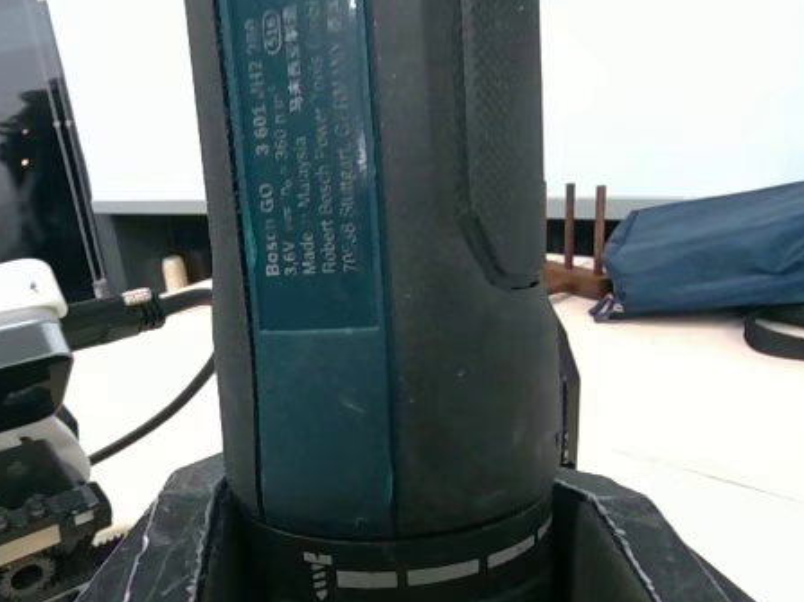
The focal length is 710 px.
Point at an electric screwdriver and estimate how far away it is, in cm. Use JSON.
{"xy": [367, 97], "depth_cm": 6.3}
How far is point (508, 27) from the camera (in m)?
0.066
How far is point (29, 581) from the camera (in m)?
0.193
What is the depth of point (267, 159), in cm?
6.7
